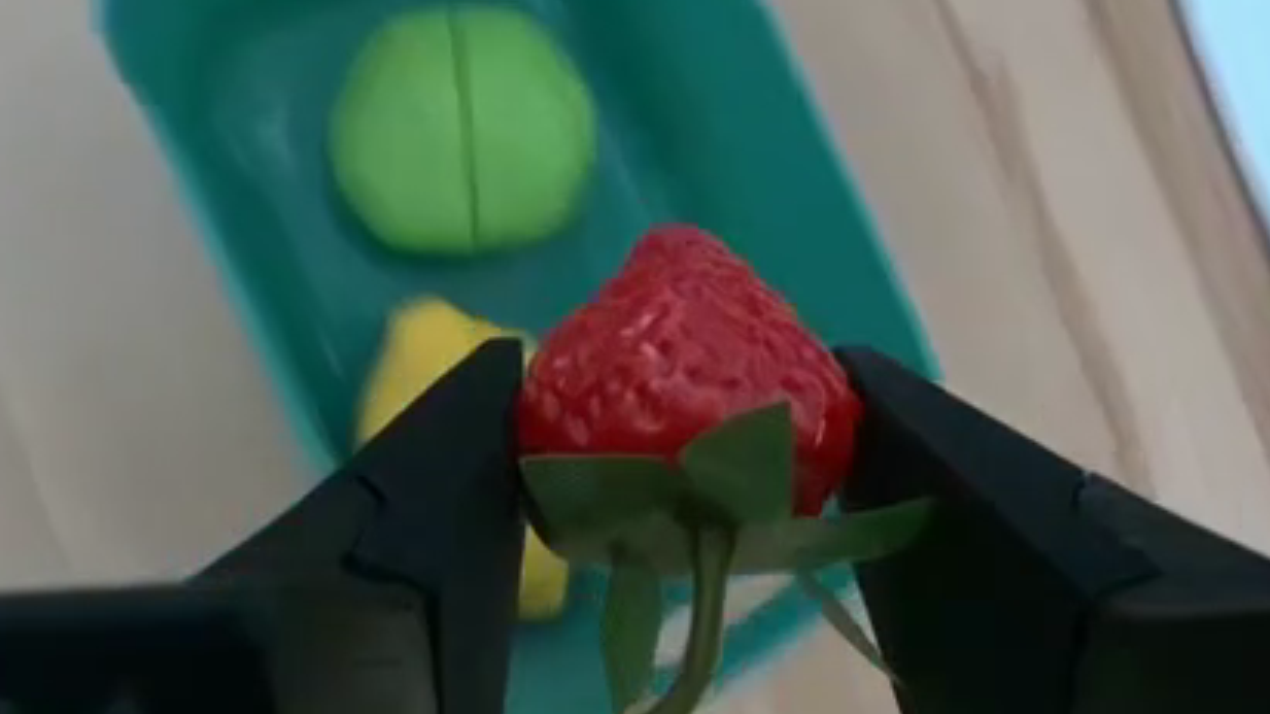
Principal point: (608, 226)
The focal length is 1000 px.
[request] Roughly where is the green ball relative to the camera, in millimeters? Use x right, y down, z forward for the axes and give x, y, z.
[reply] -25, -22, 179
